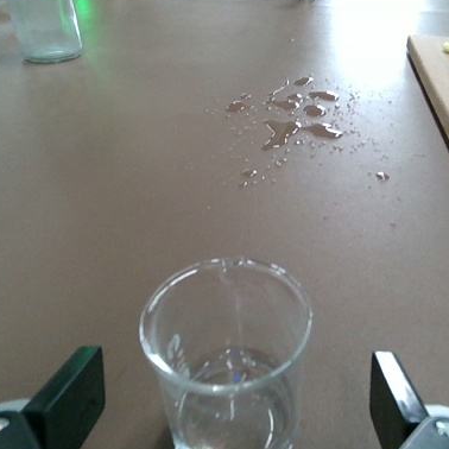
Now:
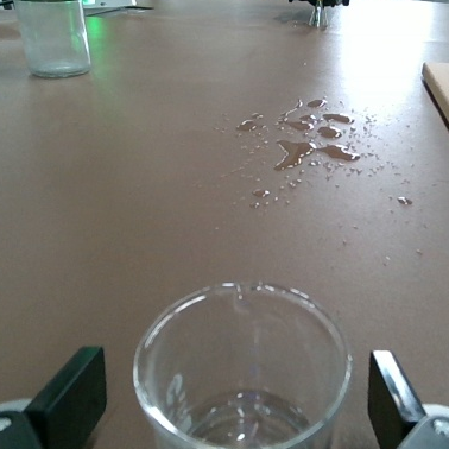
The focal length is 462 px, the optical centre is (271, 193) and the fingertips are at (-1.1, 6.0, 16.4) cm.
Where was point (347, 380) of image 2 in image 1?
[309, 327]
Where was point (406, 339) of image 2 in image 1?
[376, 302]
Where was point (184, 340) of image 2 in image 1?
[180, 307]
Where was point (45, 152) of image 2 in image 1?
[45, 140]
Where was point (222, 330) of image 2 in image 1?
[211, 299]
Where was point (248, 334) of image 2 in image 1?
[233, 301]
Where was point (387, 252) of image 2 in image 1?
[364, 224]
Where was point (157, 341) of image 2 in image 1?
[157, 308]
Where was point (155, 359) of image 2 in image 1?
[156, 323]
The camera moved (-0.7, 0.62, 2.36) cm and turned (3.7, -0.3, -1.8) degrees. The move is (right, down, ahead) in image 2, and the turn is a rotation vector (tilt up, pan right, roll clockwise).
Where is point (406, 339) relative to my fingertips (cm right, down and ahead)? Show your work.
In image 1: (376, 302)
Lens distortion: small
Corrected for the turn = (376, 302) rotated by (-3.7, 0.3, 1.8) degrees = (376, 338)
Shift in x = 376 - 406 = -30 px
Pixels from centre = 376 - 271 = 105 px
Depth = (focal length * move right - pixels from centre * move ahead) / shift = (462 * (-0.7) - 105 * 2.36) / (-30) = (-323.4 - 247.8) / (-30) = -571.2 / (-30) = 19.0 cm
Right of the camera = (x - centre x) * depth / focal length = (406 - 271) * 19.0 / 462 = 5.6 cm
Down from the camera = (y - centre y) * depth / focal length = (339 - 193) * 19.0 / 462 = 6.0 cm
From the fingertips = (right, down, depth) - fingertips = (5.6, 6.0, 19.0) - (-1.1, 6.0, 16.4) = (6.7, 0.0, 2.6) cm
Would closing now pinch that exact spot? no
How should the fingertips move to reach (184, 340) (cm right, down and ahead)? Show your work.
In image 1: (180, 307)
Lens distortion: small
Corrected for the turn = (180, 307) rotated by (-3.7, 0.3, 1.8) degrees = (177, 336)
Shift in x = 177 - 184 = -7 px, too small to triangulate
Depth: about 17.5 cm
Right of the camera = (x - centre x) * depth / focal length = (184 - 271) * 17.5 / 462 = -3.3 cm
Down from the camera = (y - centre y) * depth / focal length = (340 - 193) * 17.5 / 462 = 5.6 cm
From the fingertips = (right, down, depth) - fingertips = (-3.3, 5.6, 17.5) - (-1.1, 6.0, 16.4) = (-2.2, -0.4, 1.1) cm
Would closing now pinch that exact spot? maybe
